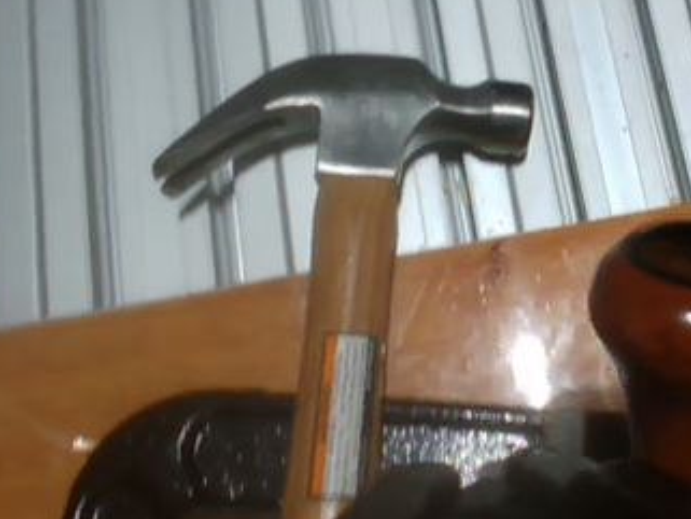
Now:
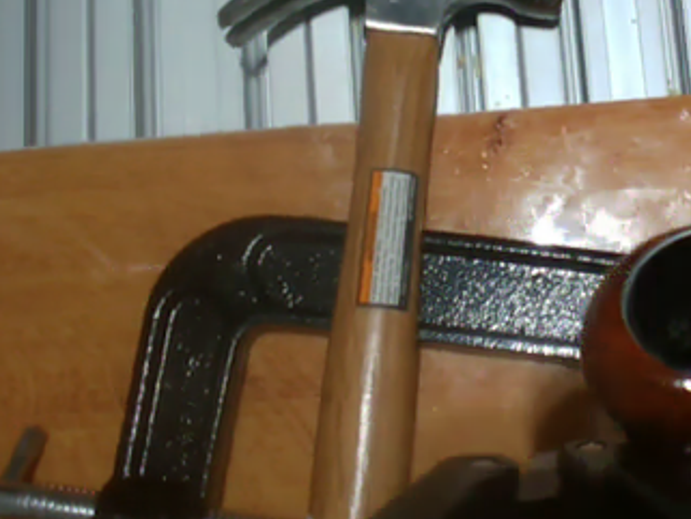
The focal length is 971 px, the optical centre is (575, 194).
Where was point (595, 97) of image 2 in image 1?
[593, 214]
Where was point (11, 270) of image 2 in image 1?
out of view
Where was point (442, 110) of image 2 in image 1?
[423, 249]
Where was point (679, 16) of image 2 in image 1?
[671, 121]
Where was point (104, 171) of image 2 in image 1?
[57, 350]
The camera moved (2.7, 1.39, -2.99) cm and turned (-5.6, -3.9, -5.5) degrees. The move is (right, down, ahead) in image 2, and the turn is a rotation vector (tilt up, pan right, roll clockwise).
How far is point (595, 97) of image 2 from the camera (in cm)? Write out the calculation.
Match in image 1: (593, 214)
Lens distortion: small
Without the rotation = (593, 214) rotated by (5.6, 3.9, 5.5) degrees = (662, 124)
Shift in x = 662 - 595 = 67 px
Pixels from centre = 662 - 575 = 87 px
Depth = (focal length * move right - pixels from centre * move ahead) / shift = (971 * 2.7 - 87 * (-2.99)) / 67 = (2621.7 - (-260.13)) / 67 = 2881.83 / 67 = 43.0 cm
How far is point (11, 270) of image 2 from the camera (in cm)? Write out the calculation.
Match in image 1: out of view, so can't triangulate
Depth ≈ 41.0 cm
